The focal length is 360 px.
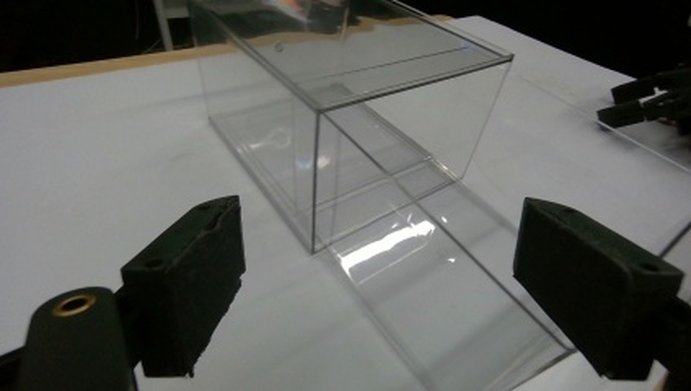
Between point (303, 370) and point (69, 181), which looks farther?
point (69, 181)

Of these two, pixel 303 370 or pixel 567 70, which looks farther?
pixel 567 70

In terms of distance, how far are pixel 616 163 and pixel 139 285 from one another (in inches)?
16.99

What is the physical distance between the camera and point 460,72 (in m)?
0.21

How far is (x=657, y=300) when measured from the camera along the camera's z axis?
0.208 ft

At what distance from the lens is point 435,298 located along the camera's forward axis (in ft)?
0.74

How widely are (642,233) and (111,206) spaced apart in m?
0.41

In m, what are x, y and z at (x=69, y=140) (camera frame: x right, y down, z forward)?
(-0.238, -0.047, 0.302)

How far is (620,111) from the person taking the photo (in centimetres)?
37.7

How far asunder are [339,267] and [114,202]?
0.17 metres

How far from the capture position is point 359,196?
0.935ft

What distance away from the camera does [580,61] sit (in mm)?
559

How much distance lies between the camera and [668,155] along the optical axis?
0.38 metres

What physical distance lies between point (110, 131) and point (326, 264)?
0.24m

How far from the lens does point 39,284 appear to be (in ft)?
0.68

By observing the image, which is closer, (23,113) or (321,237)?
(321,237)

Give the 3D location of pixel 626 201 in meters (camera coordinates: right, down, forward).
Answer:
(0.251, 0.005, 0.314)

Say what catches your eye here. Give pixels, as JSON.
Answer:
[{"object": "box", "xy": [359, 90]}]
